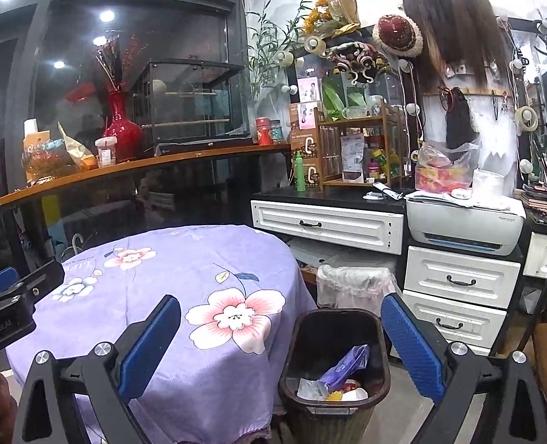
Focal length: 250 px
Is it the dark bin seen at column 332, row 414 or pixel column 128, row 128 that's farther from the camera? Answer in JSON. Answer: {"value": "pixel column 128, row 128"}
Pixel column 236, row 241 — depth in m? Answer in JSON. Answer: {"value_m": 0.70}
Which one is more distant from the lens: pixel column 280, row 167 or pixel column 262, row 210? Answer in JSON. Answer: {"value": "pixel column 280, row 167"}
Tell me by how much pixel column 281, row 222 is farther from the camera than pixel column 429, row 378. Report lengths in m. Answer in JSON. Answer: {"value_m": 1.13}
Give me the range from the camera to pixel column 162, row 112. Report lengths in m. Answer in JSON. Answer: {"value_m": 1.08}
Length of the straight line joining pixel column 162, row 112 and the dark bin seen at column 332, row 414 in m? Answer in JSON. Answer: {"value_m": 1.33}
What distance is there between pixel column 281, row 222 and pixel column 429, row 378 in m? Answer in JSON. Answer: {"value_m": 1.13}
